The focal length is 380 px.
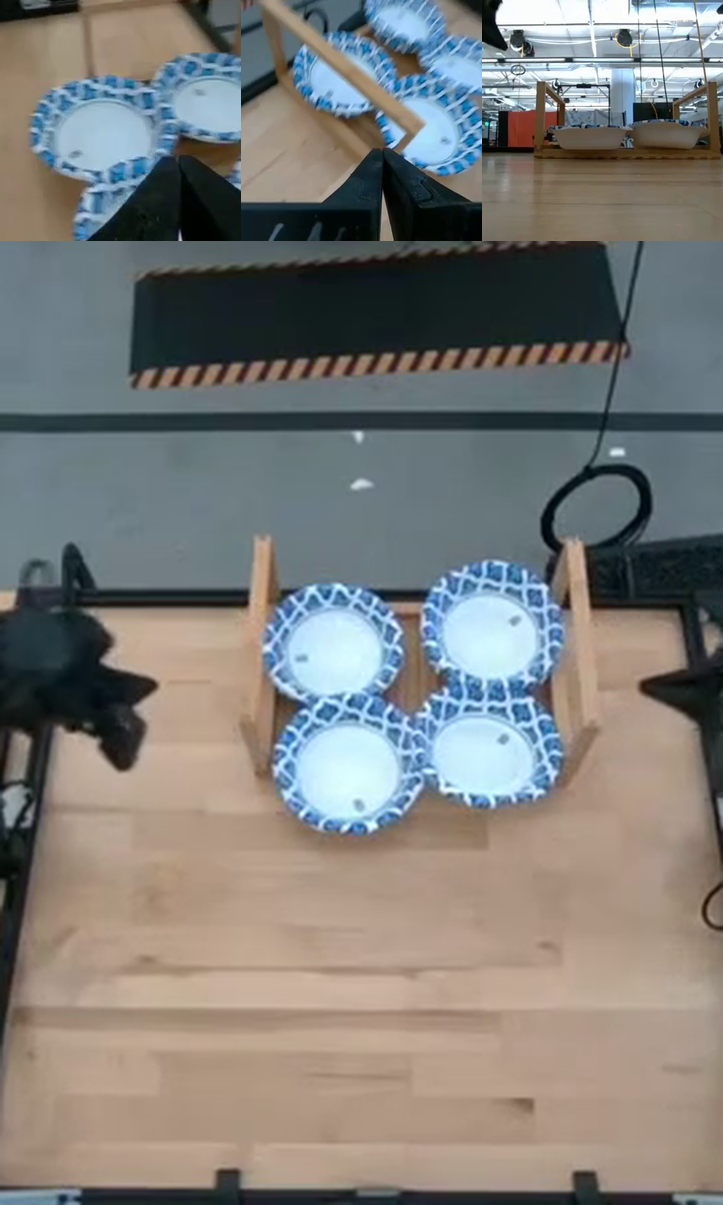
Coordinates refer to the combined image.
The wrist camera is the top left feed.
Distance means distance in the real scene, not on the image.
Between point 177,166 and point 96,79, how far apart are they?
44.9 centimetres

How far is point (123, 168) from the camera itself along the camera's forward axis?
41.4cm

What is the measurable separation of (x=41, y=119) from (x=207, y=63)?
275 mm

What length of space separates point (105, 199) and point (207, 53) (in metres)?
0.310

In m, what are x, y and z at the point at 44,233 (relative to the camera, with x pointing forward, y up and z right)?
(0.439, -0.129, -0.086)

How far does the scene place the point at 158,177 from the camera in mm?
89

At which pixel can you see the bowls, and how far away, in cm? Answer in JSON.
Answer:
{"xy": [102, 132], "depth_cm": 51.6}

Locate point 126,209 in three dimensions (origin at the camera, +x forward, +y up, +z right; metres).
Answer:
(0.071, -0.017, 0.001)

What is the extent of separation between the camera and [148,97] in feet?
1.700

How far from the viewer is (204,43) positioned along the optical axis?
701 millimetres

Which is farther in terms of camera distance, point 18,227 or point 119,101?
point 119,101

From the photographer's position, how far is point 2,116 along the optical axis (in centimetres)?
57.3

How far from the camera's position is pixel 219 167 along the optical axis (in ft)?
1.611

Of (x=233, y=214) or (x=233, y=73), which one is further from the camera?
(x=233, y=73)

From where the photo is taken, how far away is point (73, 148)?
49.7cm

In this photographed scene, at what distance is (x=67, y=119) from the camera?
0.518 metres

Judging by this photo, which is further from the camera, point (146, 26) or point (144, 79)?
point (146, 26)

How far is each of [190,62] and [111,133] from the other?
0.177 m
